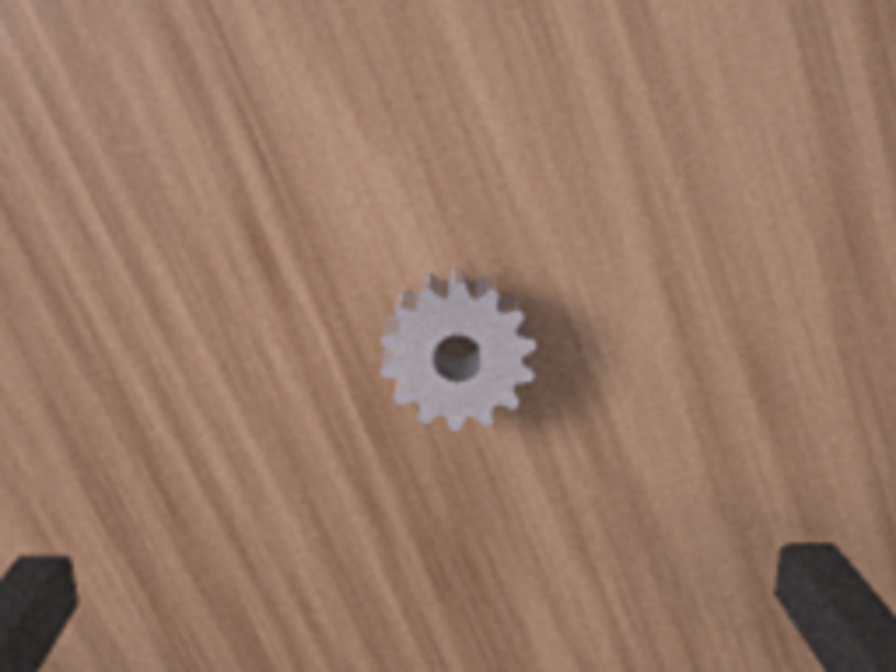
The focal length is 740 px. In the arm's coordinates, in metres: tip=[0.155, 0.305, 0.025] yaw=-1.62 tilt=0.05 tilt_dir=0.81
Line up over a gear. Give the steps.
Gear: pixel (456, 376)
Where the gripper would land: (432, 386)
Error right in the image ≈ 0.006 m
Error up in the image ≈ 0.001 m
Image right, in the arm's axes = (cos(yaw), sin(yaw)) = (cos(-1.62), sin(-1.62)) = (-0.049, -0.999)
Image up, in the arm's axes = (-sin(yaw), cos(yaw)) = (0.999, -0.049)
Move = error right · image right + error up · image up = 0.006 · (-0.049, -0.999) + 0.001 · (0.999, -0.049) = (0.001, -0.006) m
Goal = tip + move = (0.155, 0.305) + (0.001, -0.006) = (0.156, 0.299) m
Length of the move = √(0.001² + (-0.006)²) = 0.006 m
Lined up already (within 0.02 m)? 0.006 < 0.02, so yes
